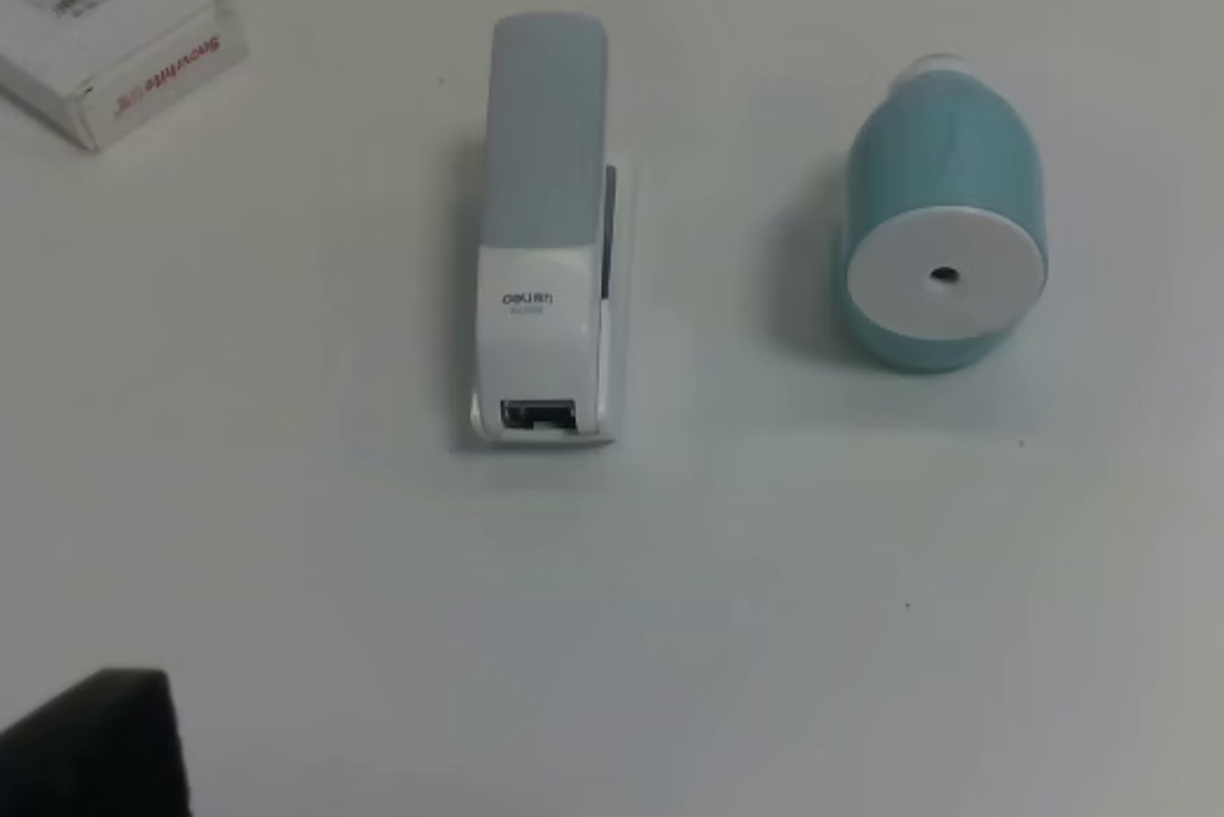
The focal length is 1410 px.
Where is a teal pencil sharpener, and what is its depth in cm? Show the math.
Pixel: (941, 237)
Opposite edges: (940, 57), (940, 371)
Span in pixels = 371 − 57 = 314 px
Real span ≈ 10.0 cm
Distance = focal length × real span ÷ span in pixels = 1410 × 10.0 ÷ 314 = 44.9 cm
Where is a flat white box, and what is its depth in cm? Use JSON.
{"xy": [106, 57], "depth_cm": 51.8}
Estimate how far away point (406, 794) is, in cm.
39.0
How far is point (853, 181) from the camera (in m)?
0.44
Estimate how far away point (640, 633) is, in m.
0.42
